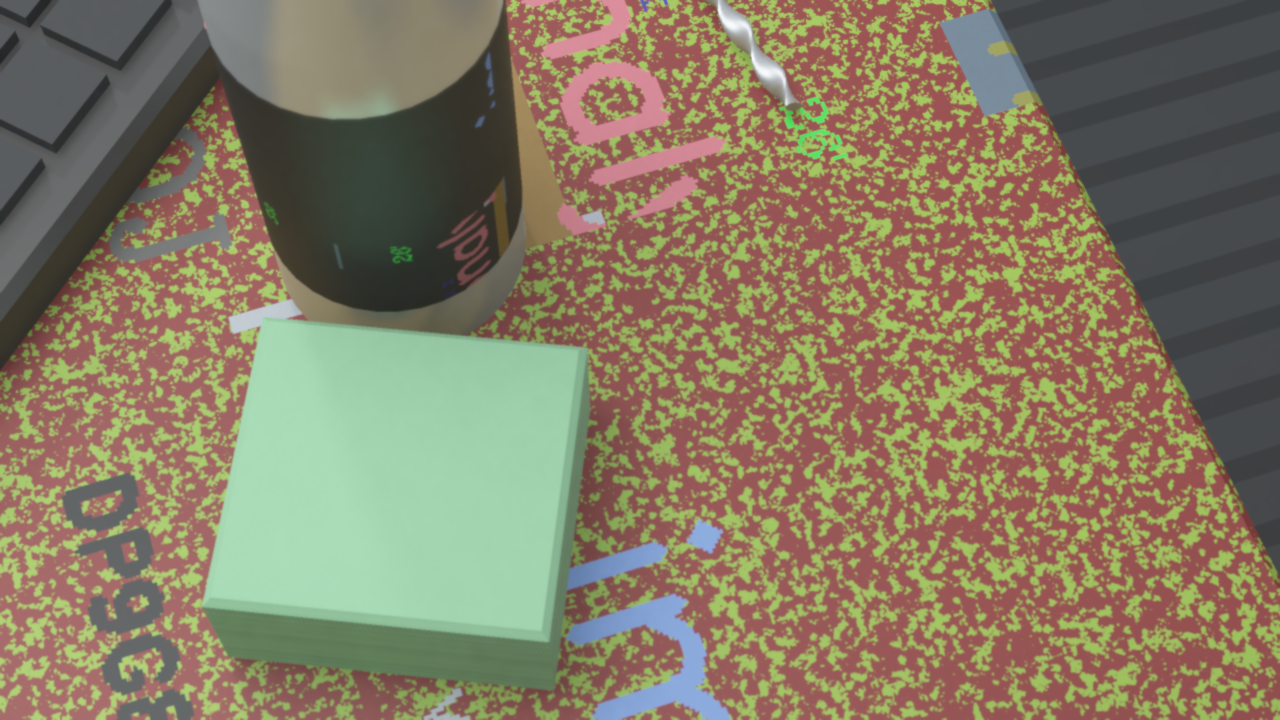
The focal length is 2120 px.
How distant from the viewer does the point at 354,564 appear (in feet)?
1.027

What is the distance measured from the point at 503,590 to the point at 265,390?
50 mm

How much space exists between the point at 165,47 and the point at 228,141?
2.0cm

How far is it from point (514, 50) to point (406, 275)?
6.8 cm

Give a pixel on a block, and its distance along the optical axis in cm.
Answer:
(402,504), 31.7 cm

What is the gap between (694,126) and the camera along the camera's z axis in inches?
14.86

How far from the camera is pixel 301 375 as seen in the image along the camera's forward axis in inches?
12.87

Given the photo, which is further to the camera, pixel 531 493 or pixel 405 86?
pixel 531 493

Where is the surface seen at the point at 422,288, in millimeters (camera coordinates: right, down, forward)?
(-35, -11, 338)

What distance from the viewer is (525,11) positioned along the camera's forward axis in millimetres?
388

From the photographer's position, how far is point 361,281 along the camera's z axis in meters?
0.335

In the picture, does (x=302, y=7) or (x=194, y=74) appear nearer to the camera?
(x=302, y=7)

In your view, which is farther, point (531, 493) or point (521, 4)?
point (521, 4)

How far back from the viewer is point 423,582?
312 millimetres

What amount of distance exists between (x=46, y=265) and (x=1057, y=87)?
861mm

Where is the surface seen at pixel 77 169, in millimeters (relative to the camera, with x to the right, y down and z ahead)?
(-94, -32, 357)

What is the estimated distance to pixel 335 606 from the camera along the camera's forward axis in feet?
1.018

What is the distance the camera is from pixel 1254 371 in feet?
3.490
